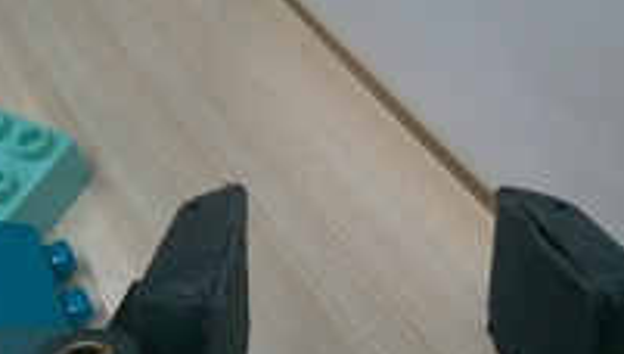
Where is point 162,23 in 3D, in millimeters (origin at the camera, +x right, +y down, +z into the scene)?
(-54, -56, 247)

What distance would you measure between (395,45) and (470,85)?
3.1cm

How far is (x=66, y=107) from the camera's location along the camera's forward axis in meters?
0.22

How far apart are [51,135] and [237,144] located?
0.06 metres

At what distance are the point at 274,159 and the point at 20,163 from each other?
72 millimetres

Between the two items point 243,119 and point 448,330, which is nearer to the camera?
point 448,330

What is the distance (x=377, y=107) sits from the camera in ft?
0.72

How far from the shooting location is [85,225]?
195 millimetres

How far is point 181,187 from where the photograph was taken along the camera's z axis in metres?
0.20

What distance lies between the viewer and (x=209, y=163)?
20.8cm

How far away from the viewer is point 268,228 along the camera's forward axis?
192 millimetres

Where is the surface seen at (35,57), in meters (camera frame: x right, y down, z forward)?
(-0.097, -0.042, 0.238)

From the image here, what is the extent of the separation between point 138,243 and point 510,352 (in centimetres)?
12.5

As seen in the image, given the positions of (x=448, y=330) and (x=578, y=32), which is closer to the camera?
(x=578, y=32)

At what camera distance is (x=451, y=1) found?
15.7cm

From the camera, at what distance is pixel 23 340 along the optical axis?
157 mm

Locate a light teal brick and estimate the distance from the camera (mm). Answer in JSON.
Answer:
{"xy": [1, 169], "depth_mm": 179}

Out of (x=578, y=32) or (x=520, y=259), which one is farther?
(x=578, y=32)
